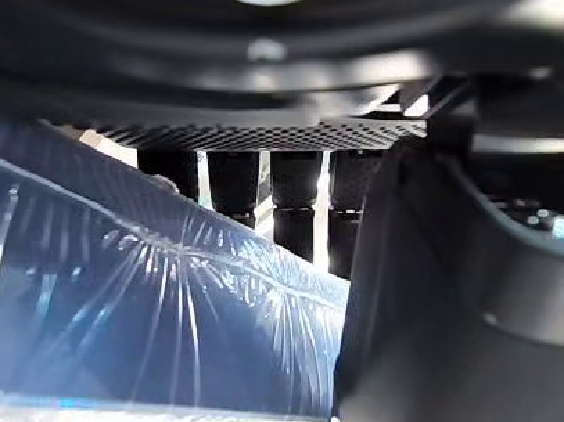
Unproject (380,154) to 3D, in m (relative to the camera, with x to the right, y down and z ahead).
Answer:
(0.027, -0.016, 0.117)

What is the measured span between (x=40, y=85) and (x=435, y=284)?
5.5 cm

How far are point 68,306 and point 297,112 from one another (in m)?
0.045

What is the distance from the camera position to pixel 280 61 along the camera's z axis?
0.048 metres

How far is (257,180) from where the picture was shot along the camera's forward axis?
0.132 meters

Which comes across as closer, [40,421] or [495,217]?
[495,217]

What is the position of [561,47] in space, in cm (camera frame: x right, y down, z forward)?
(3.0, -1.8, 4.7)

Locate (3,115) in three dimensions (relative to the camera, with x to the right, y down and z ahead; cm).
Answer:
(-4.4, -1.5, 6.4)

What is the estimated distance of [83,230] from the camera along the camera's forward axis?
6.9cm

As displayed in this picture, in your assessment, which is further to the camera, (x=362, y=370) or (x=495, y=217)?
(x=362, y=370)

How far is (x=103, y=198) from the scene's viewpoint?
7.4cm

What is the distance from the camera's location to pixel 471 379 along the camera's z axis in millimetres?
48

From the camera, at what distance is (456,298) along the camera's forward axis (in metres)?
0.047

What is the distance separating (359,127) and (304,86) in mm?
48

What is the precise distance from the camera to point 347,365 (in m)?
0.074

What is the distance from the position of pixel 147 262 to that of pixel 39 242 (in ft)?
0.064

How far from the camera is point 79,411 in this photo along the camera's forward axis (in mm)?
60

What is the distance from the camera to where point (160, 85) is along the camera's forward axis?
0.169ft
